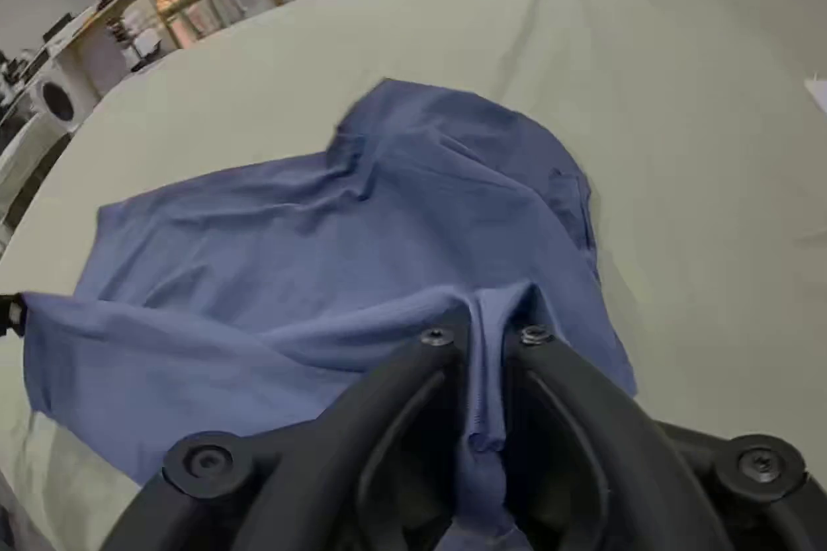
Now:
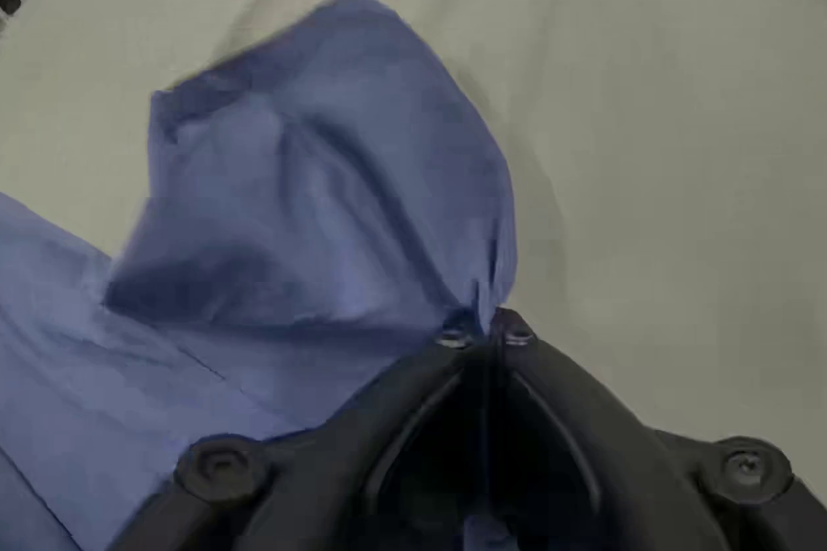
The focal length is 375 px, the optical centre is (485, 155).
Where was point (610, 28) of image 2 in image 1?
[593, 101]
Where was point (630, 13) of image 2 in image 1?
[605, 89]
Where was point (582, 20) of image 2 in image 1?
[576, 100]
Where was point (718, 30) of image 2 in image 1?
[663, 85]
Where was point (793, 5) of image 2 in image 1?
[726, 49]
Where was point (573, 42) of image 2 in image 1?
[572, 114]
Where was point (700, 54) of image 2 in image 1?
[650, 105]
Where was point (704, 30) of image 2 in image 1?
[653, 88]
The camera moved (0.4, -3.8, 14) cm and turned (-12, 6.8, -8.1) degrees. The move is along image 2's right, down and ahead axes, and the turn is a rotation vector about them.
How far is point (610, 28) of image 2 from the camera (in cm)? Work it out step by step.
In image 1: (593, 101)
Lens distortion: too large to triangulate
Depth: about 18.7 cm
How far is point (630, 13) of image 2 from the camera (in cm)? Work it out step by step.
In image 1: (605, 89)
Lens distortion: too large to triangulate
Depth: about 19.4 cm
